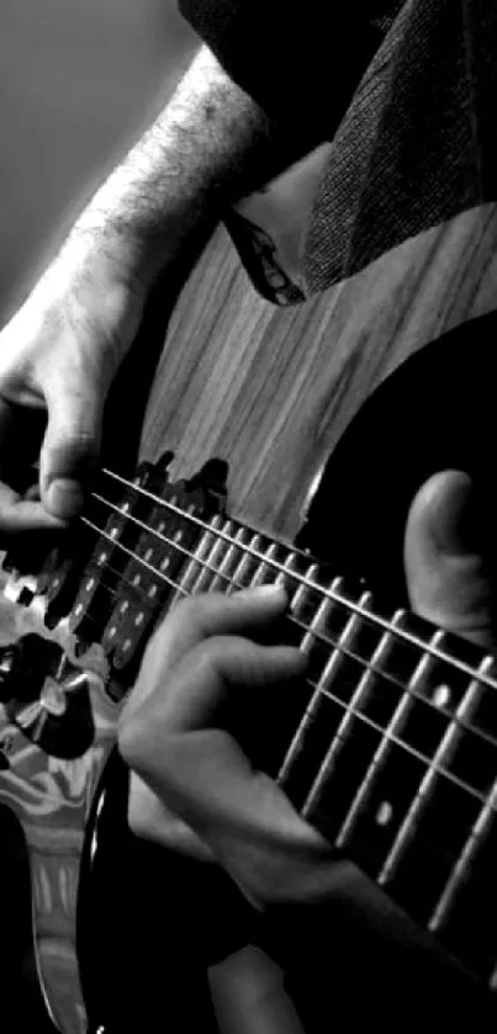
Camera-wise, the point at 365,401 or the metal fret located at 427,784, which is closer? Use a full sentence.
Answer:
Between the point at 365,401 and the metal fret located at 427,784, the one that comes first in depth is the metal fret located at 427,784.
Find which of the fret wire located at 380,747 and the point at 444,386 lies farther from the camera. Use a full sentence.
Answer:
In terms of distance to the camera, between the fret wire located at 380,747 and the point at 444,386 the larger belongs to the point at 444,386.
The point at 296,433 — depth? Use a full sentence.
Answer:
Along the camera's viewing axis, the point at 296,433 is 20.4 in out.
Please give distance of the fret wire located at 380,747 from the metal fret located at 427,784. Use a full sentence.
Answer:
The estimated distance from the metal fret located at 427,784 to the fret wire located at 380,747 is 0.8 in.
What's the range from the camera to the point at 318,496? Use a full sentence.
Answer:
In camera coordinates, the point at 318,496 has a depth of 19.6 in.
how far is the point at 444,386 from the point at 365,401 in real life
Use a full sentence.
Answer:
Taking depth into account, the point at 365,401 and the point at 444,386 are 0.9 in apart.
